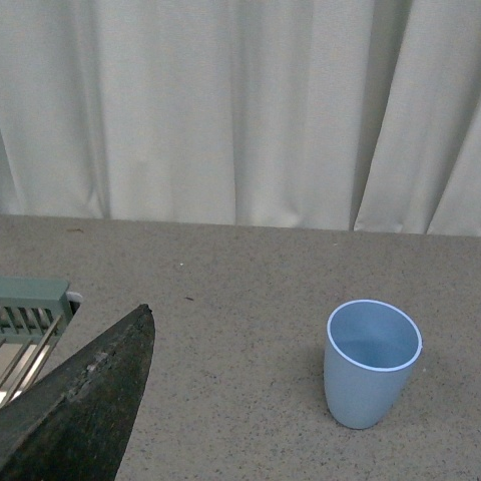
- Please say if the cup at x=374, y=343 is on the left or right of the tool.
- right
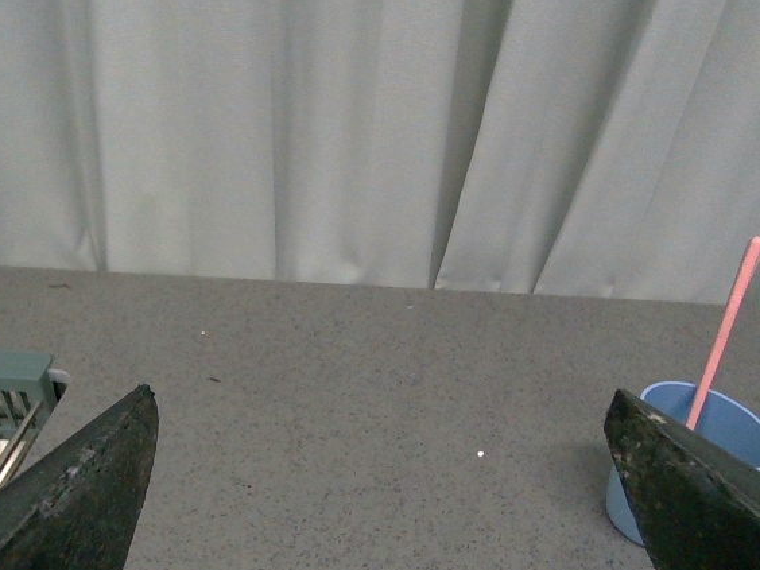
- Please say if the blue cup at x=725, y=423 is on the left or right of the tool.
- right
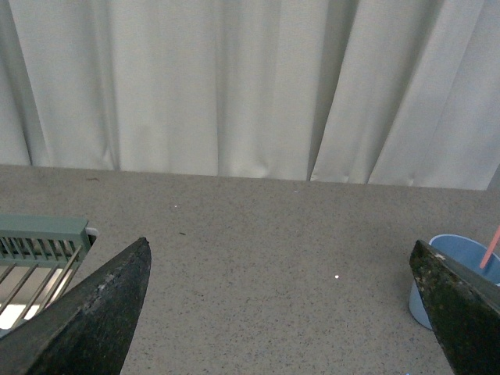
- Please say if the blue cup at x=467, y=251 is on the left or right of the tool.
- right
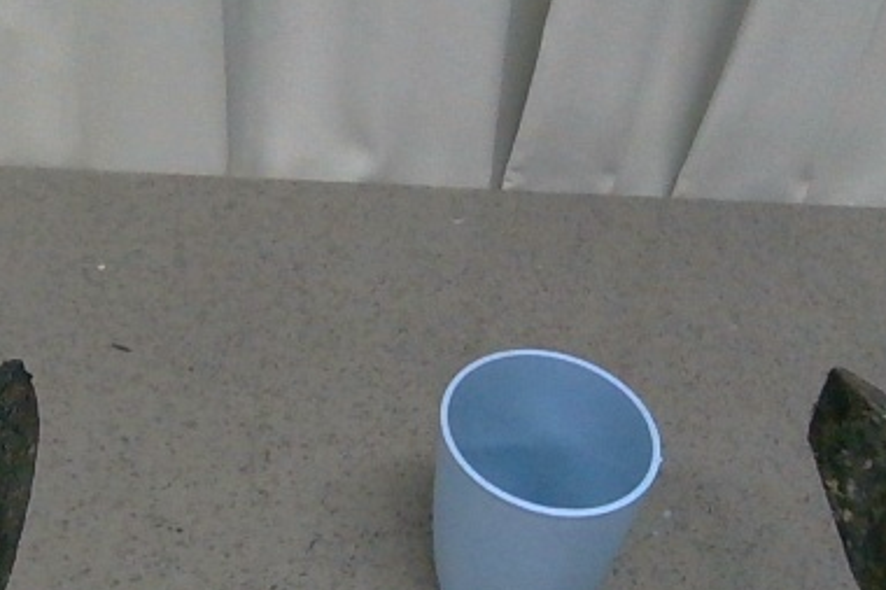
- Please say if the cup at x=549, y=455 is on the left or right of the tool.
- right
